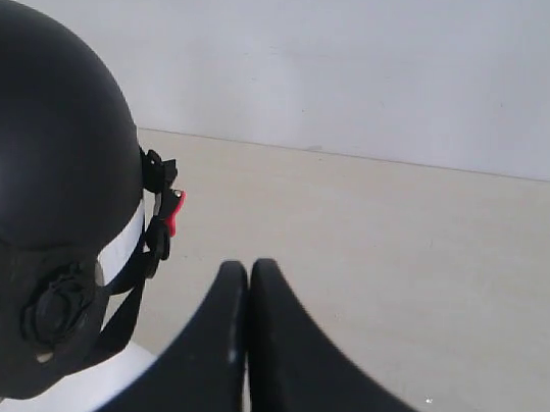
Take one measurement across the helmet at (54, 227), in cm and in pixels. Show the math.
Real span ≈ 16.3 cm
Edges: (54, 21), (54, 382)
Span in pixels = 382 - 21 = 361 px
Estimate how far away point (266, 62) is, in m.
0.622
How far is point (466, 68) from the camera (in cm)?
53.2
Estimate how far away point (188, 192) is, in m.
0.675
